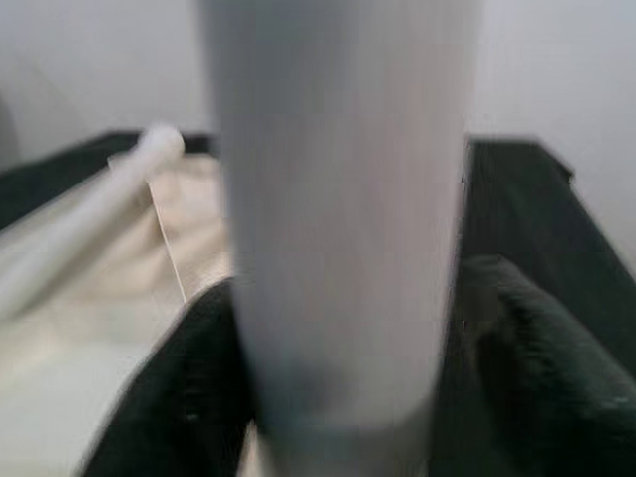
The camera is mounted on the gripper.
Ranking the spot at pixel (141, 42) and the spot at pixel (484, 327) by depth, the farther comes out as the spot at pixel (141, 42).
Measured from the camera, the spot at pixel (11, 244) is 31.5 cm away.
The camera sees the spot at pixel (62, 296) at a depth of 30.0 cm.
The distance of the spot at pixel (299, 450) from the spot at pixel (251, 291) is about 2.9 cm.
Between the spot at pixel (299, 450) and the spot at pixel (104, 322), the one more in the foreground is the spot at pixel (299, 450).
